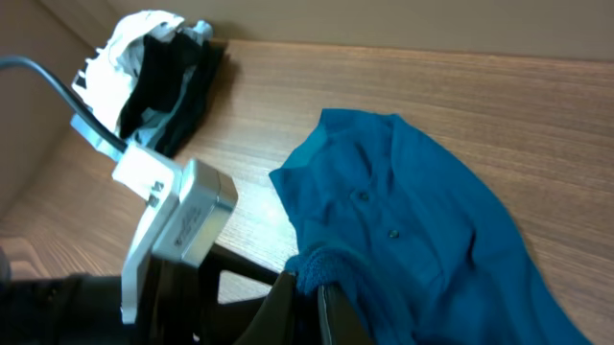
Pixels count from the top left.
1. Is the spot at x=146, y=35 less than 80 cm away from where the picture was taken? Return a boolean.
true
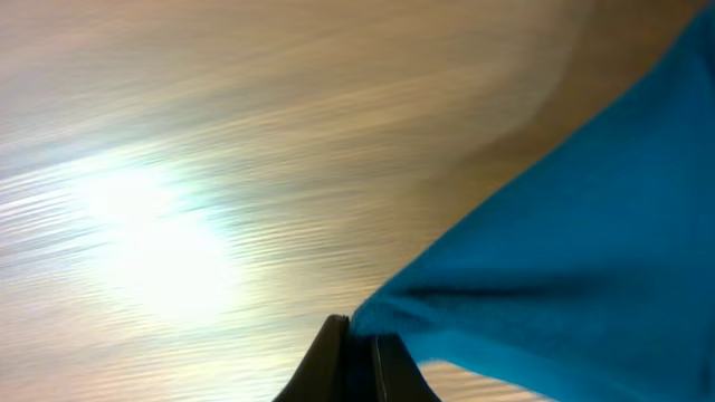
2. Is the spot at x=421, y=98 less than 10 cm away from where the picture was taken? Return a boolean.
false
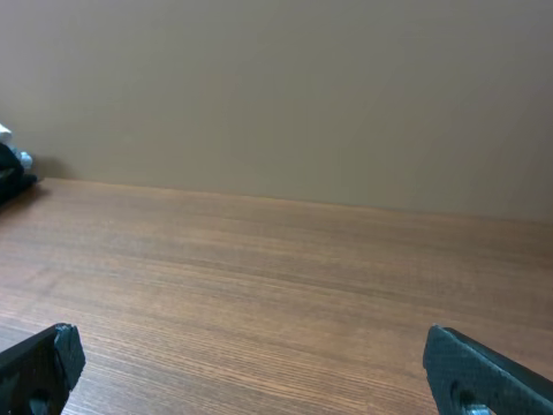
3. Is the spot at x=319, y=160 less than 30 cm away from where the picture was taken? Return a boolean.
false
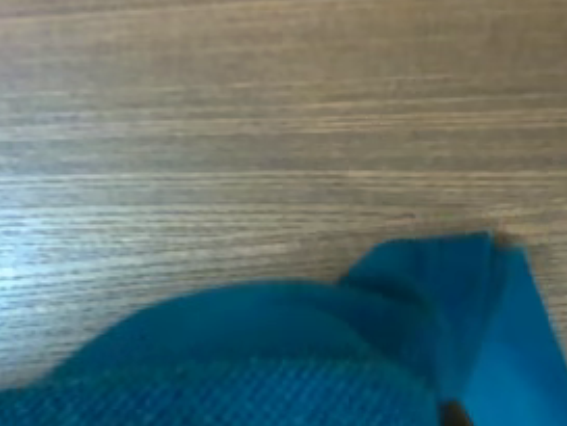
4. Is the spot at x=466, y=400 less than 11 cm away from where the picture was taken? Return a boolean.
false
